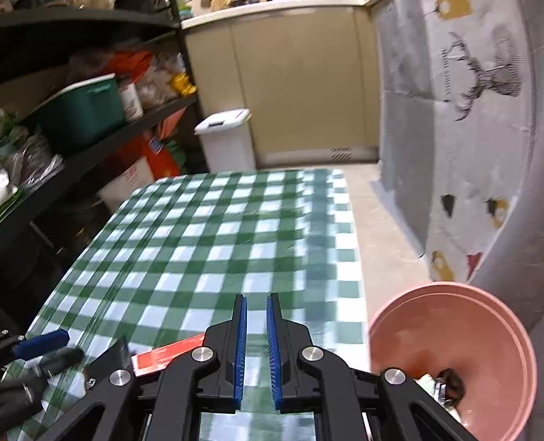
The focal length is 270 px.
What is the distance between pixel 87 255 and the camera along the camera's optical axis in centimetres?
40.4

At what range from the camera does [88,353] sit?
23.5 centimetres

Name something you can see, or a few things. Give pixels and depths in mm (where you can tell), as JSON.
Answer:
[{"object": "white patterned cloth", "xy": [473, 128]}, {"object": "red wrapper", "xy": [164, 356]}, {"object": "black wrapper", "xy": [108, 360], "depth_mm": 201}, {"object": "white lidded bin", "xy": [225, 136], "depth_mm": 994}]

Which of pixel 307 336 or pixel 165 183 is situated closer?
pixel 307 336

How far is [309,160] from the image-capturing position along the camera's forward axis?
1312 millimetres

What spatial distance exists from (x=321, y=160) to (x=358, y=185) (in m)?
0.271

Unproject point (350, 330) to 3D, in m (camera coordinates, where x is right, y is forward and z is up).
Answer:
(0.078, 0.238, -0.106)

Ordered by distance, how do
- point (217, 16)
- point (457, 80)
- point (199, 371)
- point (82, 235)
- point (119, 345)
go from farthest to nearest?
point (217, 16) > point (82, 235) > point (457, 80) > point (119, 345) > point (199, 371)

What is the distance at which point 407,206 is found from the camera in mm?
817

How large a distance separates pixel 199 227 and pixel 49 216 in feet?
1.456

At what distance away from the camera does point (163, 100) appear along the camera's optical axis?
3.155ft

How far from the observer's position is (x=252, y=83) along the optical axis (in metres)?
1.089

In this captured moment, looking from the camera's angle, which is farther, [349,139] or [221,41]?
[349,139]

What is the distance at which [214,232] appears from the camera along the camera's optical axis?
410 millimetres

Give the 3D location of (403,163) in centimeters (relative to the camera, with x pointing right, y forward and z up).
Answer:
(44.5, 81.0, 19.7)

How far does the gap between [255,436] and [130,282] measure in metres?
0.272

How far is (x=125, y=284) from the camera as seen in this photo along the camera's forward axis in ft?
1.088

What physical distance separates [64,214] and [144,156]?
1.166ft
